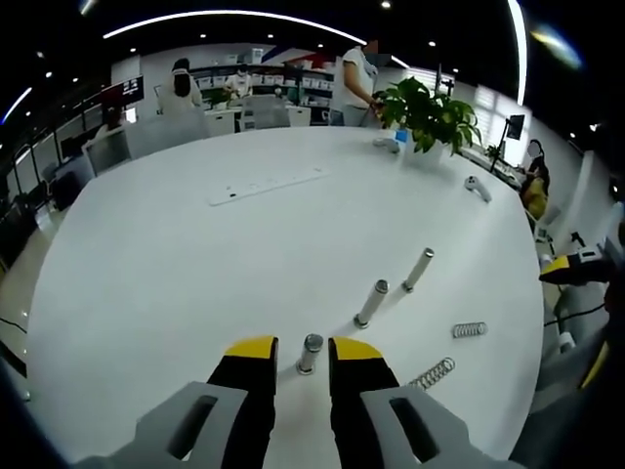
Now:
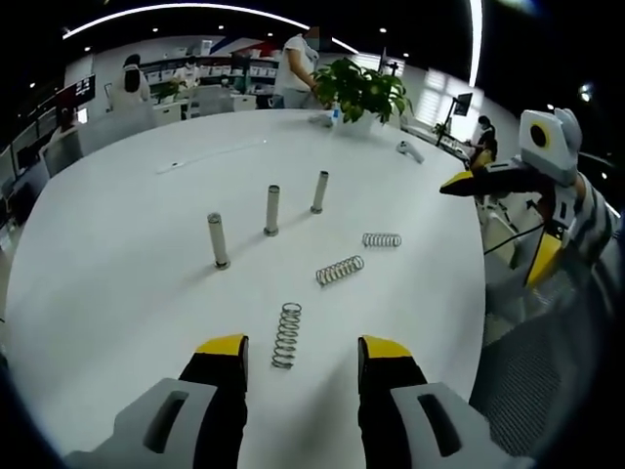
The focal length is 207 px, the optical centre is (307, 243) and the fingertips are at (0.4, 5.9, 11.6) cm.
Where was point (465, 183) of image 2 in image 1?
[561, 272]
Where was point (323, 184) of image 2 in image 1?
[425, 263]
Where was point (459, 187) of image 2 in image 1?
[556, 275]
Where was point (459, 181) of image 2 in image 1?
[557, 270]
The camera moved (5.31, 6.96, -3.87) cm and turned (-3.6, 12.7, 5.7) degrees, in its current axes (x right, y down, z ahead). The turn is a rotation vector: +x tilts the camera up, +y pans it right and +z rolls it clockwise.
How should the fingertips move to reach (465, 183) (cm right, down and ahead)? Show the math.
Same point in image 1: (561, 272)
Lens distortion: too large to triangulate
Depth by eye ≈ 18.2 cm
Right of the camera ≈ 18.4 cm
Down from the camera ≈ -7.1 cm
Offset = (right, down, depth) - fingertips = (18.4, -7.1, 18.2) - (0.4, 5.9, 11.6) = (18.0, -13.0, 6.6) cm
Is that point where the fingertips would close? no
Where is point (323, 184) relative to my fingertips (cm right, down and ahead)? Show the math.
Same point in image 1: (425, 263)
Lens distortion: large, but it mostly cancels out here
Without the rotation = (425, 263) rotated by (3.6, -12.7, -5.7) degrees = (371, 240)
Shift in y = 240 - 184 = 56 px
Pixels from centre = 240 - 243 = -3 px
Depth = (focal length · move down - pixels from centre · move ahead) / shift = (207 · 6.96 - (-3) · (-3.87)) / 56 = (1440.72 - 11.61) / 56 = 1429.11 / 56 = 25.5 cm
Right of the camera ≈ 2.0 cm
Down from the camera ≈ -7.6 cm
Offset = (right, down, depth) - fingertips = (2.0, -7.6, 25.5) - (0.4, 5.9, 11.6) = (1.6, -13.5, 13.9) cm
Is that point where the fingertips would close? no
